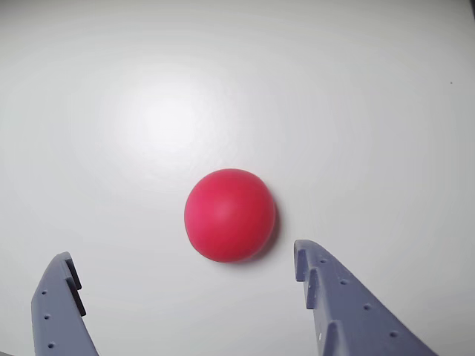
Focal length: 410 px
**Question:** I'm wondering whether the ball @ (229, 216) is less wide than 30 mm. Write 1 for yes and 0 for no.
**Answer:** 0

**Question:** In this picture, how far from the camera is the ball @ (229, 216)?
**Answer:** 23.3 cm, roughly.

